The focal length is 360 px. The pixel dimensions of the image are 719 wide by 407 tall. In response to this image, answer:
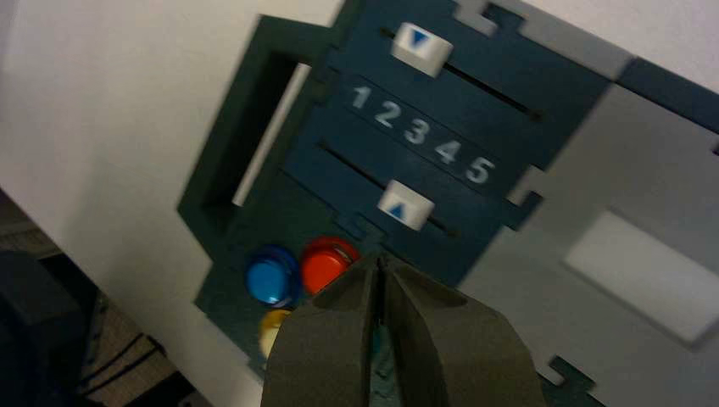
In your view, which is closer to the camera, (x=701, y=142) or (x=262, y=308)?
(x=701, y=142)

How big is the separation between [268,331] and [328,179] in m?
0.083

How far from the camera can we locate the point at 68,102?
0.360m

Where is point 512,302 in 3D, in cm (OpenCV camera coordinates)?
(6.2, 3.9, 14.5)

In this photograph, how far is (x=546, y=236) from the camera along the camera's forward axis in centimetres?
13.7

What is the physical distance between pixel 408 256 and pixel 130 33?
0.326 meters

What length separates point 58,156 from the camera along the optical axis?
375 mm

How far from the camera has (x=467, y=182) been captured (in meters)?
0.145

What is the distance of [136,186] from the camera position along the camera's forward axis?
33.6 centimetres

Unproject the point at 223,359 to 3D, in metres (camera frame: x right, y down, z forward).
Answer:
(-0.119, 0.137, 0.318)

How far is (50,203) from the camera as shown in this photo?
15.35 inches

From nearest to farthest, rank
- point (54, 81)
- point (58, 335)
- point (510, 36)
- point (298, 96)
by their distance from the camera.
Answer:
point (510, 36)
point (298, 96)
point (58, 335)
point (54, 81)

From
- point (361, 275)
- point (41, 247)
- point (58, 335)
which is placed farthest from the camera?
point (41, 247)

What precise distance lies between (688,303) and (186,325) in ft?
1.146

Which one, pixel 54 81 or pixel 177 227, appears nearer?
pixel 177 227

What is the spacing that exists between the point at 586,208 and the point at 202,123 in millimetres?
279

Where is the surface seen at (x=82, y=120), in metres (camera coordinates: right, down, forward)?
(-0.273, -0.084, 0.355)

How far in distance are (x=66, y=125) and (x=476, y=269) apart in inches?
16.66

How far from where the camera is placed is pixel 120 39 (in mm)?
323

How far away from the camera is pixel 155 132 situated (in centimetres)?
32.0

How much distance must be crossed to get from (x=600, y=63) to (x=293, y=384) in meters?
0.140

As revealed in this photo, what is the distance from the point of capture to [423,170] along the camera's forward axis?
0.151 metres

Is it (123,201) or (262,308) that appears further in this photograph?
(123,201)
